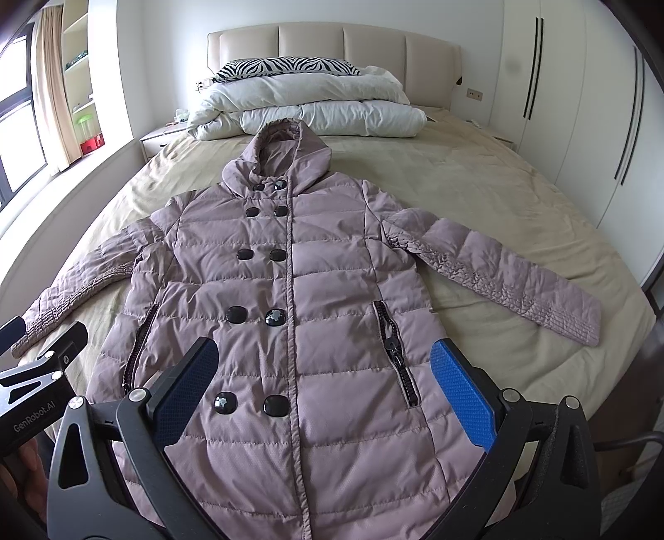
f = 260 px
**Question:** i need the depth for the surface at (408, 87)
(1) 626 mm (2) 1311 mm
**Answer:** (2) 1311 mm

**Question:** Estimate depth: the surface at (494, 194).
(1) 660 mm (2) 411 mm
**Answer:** (1) 660 mm

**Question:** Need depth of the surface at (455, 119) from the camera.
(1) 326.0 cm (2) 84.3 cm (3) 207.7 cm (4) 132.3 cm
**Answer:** (4) 132.3 cm

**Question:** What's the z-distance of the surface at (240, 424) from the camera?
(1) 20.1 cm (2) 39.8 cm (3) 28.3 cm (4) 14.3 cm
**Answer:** (1) 20.1 cm

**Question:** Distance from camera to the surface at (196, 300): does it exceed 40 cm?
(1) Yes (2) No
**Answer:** (2) No

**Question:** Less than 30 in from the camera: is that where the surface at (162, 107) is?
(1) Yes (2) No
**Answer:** (2) No

